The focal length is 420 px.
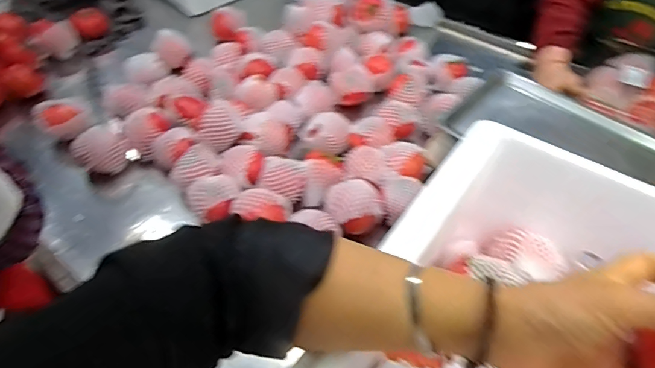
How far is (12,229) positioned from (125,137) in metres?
0.344

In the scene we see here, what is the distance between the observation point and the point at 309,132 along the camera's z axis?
76.1 centimetres

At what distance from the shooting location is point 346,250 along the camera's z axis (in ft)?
0.894

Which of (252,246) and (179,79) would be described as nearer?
(252,246)

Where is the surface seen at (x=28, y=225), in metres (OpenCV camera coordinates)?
(-0.333, 0.047, 0.464)

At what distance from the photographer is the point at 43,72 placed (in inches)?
39.03

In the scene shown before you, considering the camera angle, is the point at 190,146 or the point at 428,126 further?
the point at 428,126

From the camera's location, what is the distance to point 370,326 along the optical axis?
0.830ft

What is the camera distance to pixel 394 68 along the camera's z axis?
3.113 ft

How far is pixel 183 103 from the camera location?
0.815 metres

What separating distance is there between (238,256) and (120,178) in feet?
2.016

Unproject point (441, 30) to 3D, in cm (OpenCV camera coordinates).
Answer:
(32.6, -43.8, 119.2)

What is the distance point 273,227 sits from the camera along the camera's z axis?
0.283 m

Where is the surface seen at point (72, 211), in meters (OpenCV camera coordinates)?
(-0.467, 0.050, 0.763)

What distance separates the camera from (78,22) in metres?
1.055

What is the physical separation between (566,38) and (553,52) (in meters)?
0.060

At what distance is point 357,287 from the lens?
255 millimetres

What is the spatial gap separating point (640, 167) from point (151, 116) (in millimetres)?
838

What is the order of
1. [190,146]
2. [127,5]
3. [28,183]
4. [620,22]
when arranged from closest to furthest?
[28,183] < [190,146] < [620,22] < [127,5]

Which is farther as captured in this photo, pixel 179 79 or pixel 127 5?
pixel 127 5

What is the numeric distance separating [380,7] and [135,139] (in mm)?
643

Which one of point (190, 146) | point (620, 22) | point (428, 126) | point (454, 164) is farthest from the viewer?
point (620, 22)

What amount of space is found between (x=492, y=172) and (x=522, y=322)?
1.026 ft
